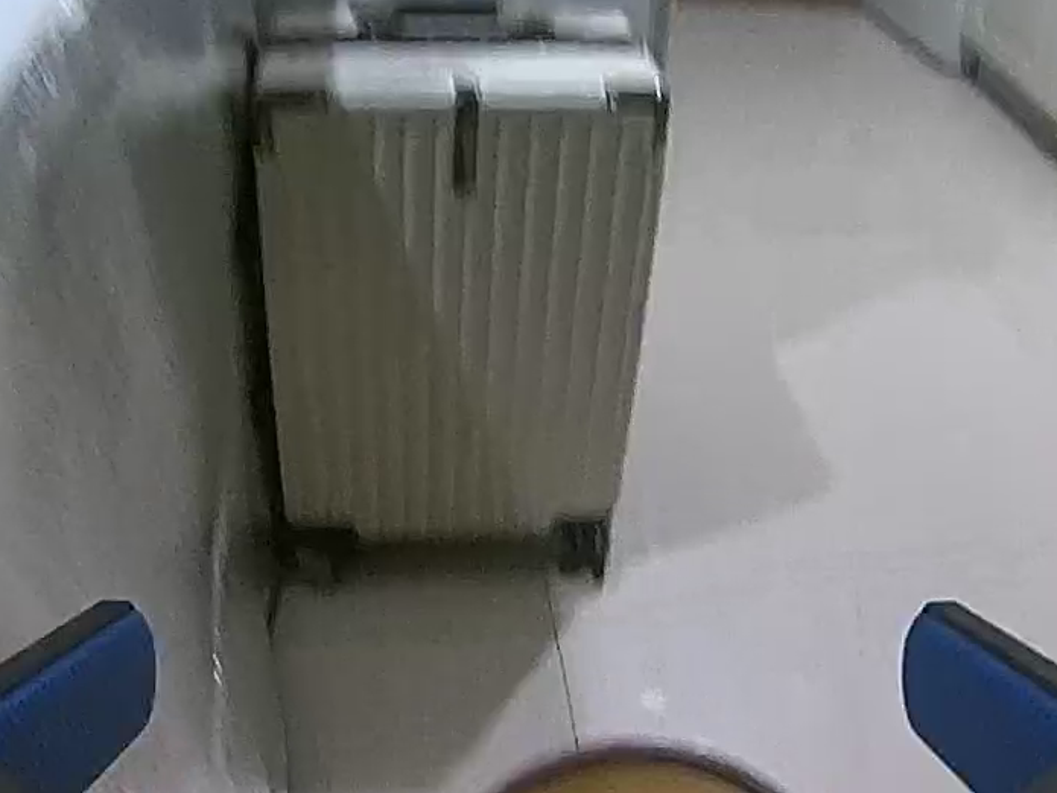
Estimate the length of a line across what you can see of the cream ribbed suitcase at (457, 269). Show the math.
True size ≈ 52.6 cm
Endpoints: (452, 541), (462, 7)
Size in the image = √((462 − 452)² + (541 − 7)²) = 534 px
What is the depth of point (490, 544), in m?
1.225
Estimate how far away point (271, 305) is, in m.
0.969
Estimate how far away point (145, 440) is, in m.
0.476
